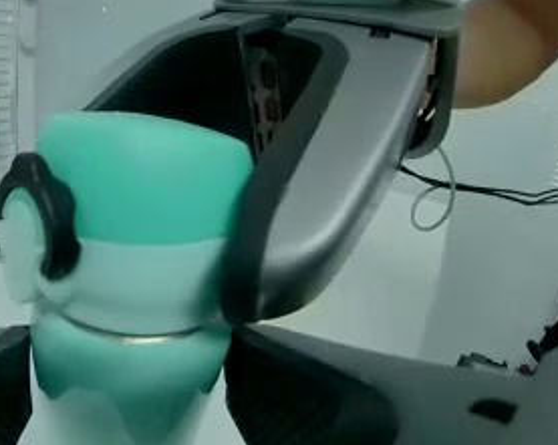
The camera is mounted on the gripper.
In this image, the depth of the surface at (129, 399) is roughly 2.5 inches.
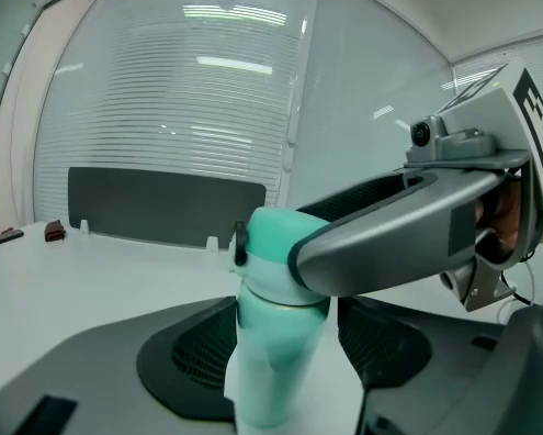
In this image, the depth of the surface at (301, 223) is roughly 3.0 inches.
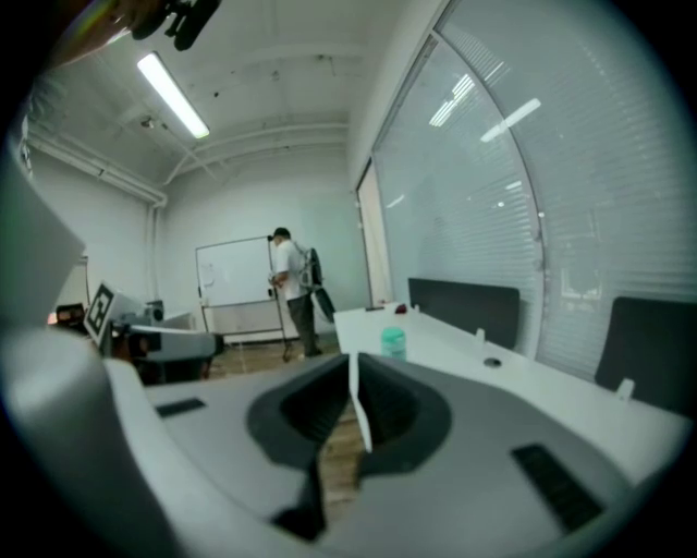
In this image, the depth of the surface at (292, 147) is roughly 101.2 inches.
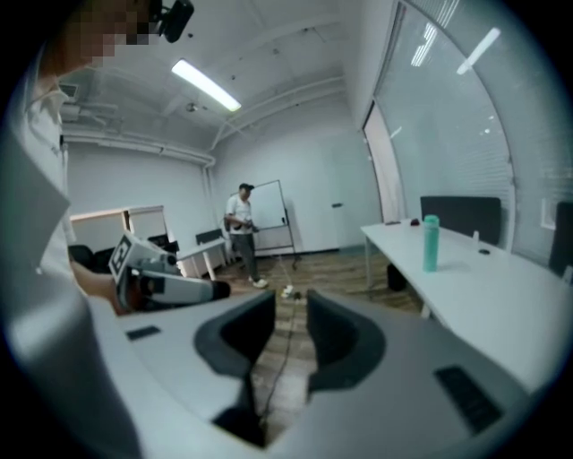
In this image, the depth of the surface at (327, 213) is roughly 111.1 inches.
